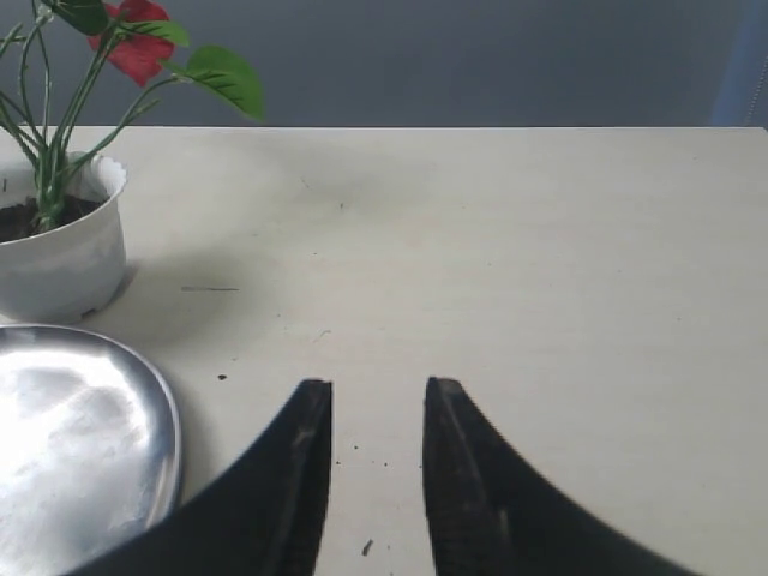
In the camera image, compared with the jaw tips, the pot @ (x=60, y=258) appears higher.
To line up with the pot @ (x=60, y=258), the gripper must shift left.
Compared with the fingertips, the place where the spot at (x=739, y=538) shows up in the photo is lower.
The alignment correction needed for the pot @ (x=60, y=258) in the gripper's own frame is 19.6 cm left and 5.4 cm down.
